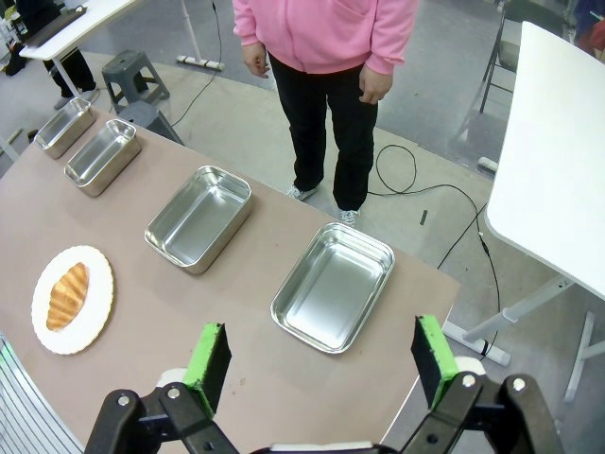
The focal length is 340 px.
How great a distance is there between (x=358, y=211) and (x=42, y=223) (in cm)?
136.0

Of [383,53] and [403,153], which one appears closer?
[383,53]

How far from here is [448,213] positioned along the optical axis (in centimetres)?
162.7

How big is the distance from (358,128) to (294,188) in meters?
0.623

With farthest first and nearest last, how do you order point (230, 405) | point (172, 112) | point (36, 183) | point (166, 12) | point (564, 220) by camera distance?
1. point (166, 12)
2. point (172, 112)
3. point (36, 183)
4. point (564, 220)
5. point (230, 405)

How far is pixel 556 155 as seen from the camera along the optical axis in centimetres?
67.0

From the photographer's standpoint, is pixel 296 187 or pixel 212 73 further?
pixel 212 73

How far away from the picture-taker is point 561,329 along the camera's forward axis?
1262 millimetres

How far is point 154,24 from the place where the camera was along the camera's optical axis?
2940 millimetres

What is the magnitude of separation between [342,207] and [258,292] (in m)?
1.073

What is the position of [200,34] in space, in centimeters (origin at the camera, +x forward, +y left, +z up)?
(268.0, 94.1, 183.0)

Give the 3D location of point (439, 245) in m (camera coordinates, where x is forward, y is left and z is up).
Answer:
(1.549, -0.650, -0.056)

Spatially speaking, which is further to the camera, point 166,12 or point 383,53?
point 166,12

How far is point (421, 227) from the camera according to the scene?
160.3 centimetres

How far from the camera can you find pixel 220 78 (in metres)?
2.326

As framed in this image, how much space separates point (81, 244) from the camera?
61.9 centimetres

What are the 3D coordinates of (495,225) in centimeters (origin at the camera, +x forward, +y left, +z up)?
(58.6, -37.0, 1.6)

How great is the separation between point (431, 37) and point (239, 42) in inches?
64.88

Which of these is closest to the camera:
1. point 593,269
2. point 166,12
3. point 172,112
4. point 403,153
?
point 593,269

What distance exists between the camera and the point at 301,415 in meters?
0.451

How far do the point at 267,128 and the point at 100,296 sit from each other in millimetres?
1665

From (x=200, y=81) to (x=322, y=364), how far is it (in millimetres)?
2425

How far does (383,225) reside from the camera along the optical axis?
1621 millimetres
